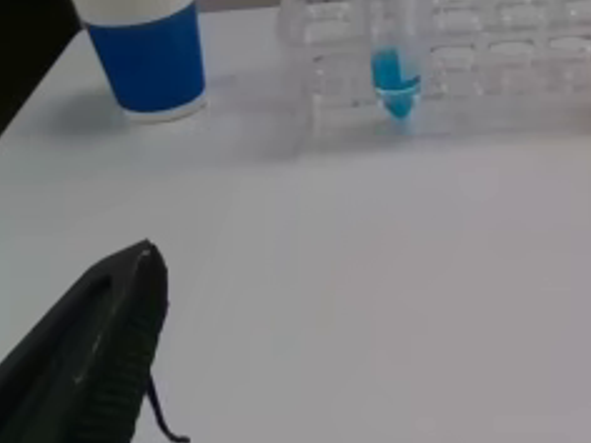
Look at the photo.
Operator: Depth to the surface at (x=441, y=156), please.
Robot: Around 46.6 cm.
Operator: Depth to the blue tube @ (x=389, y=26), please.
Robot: Around 46.5 cm.
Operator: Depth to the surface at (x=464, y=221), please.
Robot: Around 41.2 cm.
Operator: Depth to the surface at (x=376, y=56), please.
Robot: Around 46.7 cm.
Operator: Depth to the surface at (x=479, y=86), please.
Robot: Around 46.8 cm.
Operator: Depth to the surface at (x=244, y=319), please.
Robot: Around 37.7 cm.
